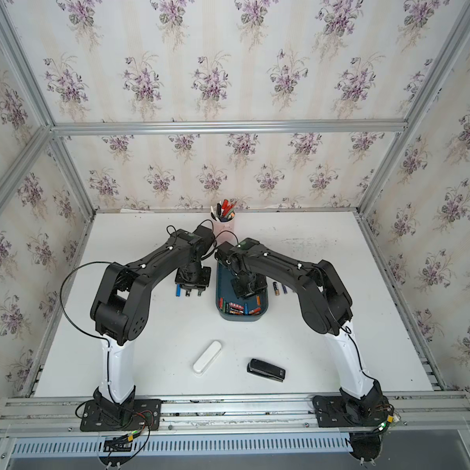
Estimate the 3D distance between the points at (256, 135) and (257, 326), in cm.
66.1
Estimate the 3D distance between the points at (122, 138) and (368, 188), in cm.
99.3
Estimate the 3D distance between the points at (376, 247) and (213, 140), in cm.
78.5
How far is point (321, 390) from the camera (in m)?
0.79
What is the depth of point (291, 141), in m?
1.05
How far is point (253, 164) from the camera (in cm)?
111.0
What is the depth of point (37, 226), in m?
0.93
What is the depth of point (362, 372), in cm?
62.9
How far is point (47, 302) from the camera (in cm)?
97.0
